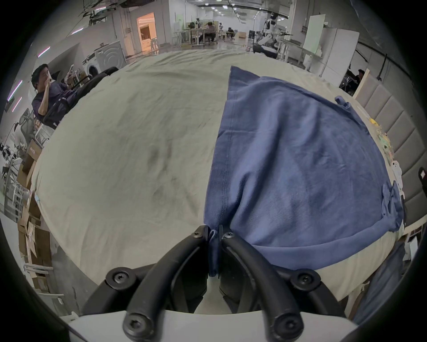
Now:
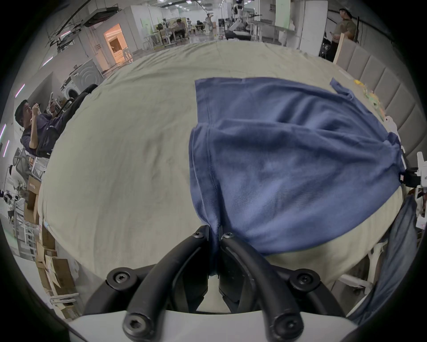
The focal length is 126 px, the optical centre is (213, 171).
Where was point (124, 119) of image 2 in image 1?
[136, 115]
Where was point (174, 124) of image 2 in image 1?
[186, 136]
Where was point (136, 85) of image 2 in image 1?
[156, 80]
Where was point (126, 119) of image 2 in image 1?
[138, 116]
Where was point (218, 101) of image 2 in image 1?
[235, 122]
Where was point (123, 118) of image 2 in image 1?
[136, 114]
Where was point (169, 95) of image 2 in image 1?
[187, 102]
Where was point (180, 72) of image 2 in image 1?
[203, 79]
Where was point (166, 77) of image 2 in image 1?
[187, 80]
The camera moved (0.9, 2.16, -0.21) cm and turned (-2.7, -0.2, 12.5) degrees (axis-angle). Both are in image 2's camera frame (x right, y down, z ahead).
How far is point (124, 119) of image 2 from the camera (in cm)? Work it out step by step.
Match in image 1: (136, 115)
Lens distortion: too large to triangulate
Depth ≈ 20.0 cm
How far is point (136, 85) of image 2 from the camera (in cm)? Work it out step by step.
Match in image 1: (156, 80)
Lens distortion: too large to triangulate
Depth ≈ 27.1 cm
